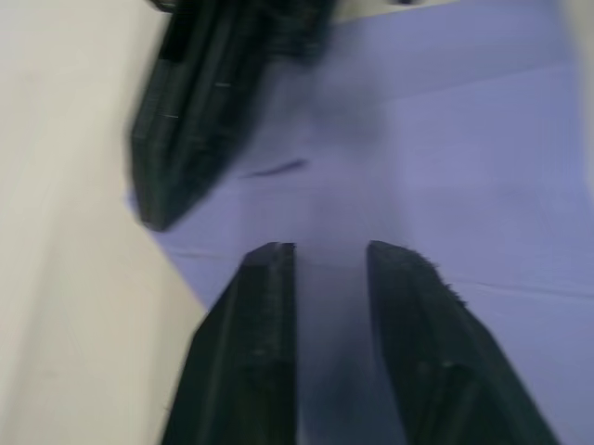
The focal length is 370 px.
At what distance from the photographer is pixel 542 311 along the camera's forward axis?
91mm

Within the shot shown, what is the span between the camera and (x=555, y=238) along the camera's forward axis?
0.097m

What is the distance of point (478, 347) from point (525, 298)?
0.140 feet

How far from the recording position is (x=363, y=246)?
10.5 cm

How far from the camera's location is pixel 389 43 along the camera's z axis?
0.128m

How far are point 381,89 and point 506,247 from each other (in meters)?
0.064

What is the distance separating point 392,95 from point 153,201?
0.274 ft

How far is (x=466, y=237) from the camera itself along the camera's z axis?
0.102 m

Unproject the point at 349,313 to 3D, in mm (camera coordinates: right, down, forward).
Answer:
(14, 24, 95)

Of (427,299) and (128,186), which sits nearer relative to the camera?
(427,299)

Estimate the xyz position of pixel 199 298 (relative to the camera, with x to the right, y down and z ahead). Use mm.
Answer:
(-29, 23, 109)

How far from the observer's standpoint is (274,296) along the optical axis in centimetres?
7.0

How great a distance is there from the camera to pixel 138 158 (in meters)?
0.104

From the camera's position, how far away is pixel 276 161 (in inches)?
4.59

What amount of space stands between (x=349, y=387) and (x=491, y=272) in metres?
0.049

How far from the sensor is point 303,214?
111 millimetres

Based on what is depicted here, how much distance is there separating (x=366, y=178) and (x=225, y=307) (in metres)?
0.064

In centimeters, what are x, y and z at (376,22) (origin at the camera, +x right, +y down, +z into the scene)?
(2.8, -7.1, 12.9)

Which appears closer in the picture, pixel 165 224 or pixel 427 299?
pixel 427 299

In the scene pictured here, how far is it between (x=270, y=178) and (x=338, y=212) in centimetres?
2.4
